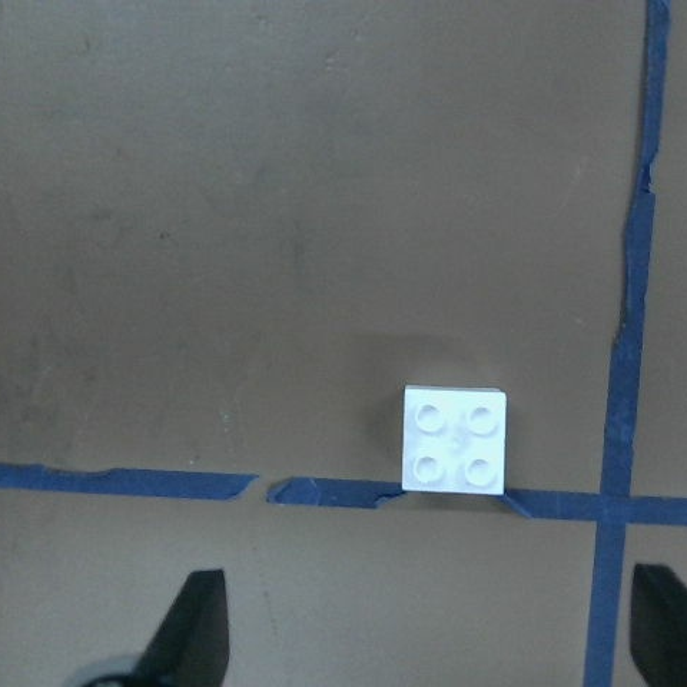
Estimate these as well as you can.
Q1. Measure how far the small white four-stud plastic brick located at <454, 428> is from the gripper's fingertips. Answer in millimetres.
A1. 57 mm

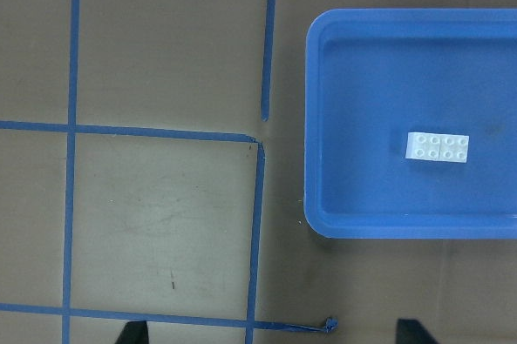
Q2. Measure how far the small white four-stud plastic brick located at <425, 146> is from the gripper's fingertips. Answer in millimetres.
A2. 390 mm

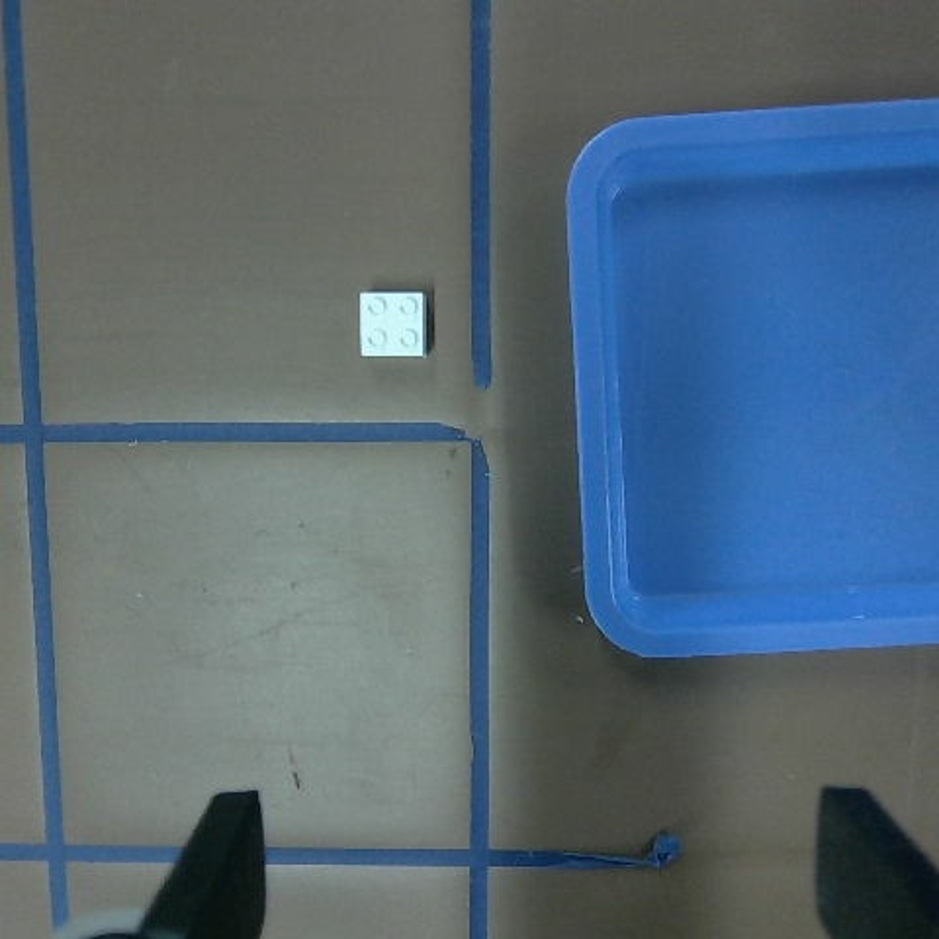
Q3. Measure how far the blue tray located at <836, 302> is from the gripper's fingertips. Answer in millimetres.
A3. 380 mm

